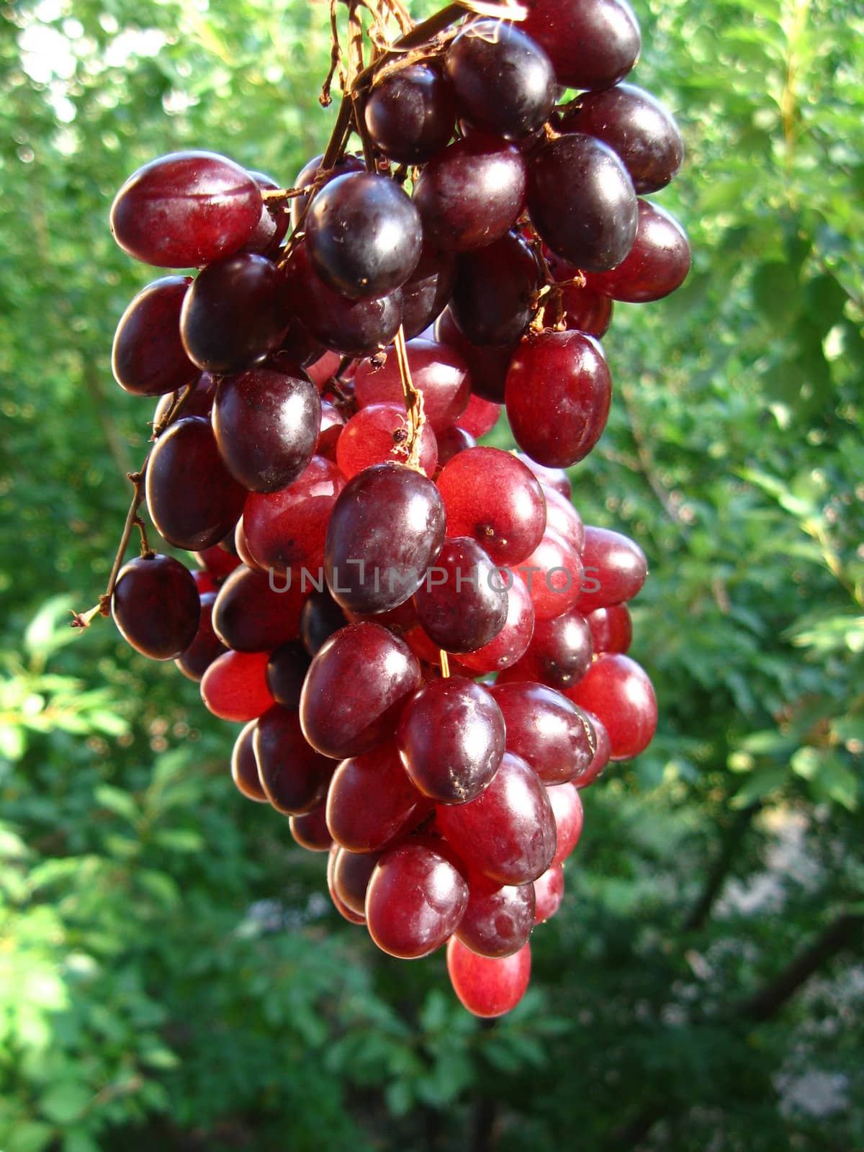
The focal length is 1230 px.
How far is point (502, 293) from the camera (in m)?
0.203
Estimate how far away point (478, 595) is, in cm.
19.4
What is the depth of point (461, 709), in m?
0.191
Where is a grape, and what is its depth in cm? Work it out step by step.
Location: (383, 537)
Edges: (353, 610), (409, 469)
Apparent span = √((409 - 353)² + (610 - 469)²) = 152 px
Physical span ≈ 2.3 cm
Distance from the camera = focal length × physical span / apparent span = 1230 × 2.3 / 152 = 18.6 cm
